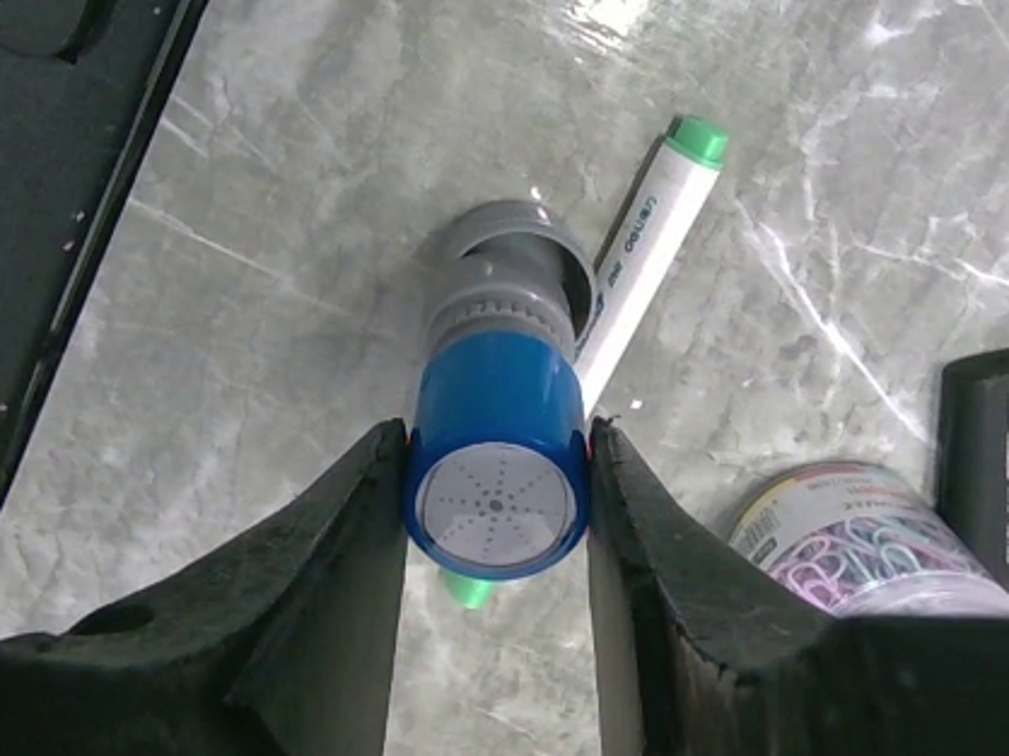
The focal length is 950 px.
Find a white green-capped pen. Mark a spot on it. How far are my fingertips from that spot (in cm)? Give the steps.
Where the fingertips would meet: at (496, 446), depth ≈ 14.9 cm
White green-capped pen: at (638, 249), depth ≈ 19.8 cm
Forward = object depth - fingertip depth = 19.8 - 14.9 = 4.9 cm
Right of the fingertips ≈ 2.8 cm
Down from the fingertips ≈ -3.5 cm
Straight-line distance = sqrt(forward^2 + right^2 + down^2) = sqrt(4.9^2 + 2.8^2 + (-3.5)^2) = 6.6 cm
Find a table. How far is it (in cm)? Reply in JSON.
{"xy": [995, 44], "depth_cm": 19.5}
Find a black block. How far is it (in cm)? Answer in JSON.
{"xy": [995, 443], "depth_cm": 22.3}
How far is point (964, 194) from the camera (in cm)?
20.8
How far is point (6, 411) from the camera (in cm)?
20.1
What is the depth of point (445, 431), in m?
0.129
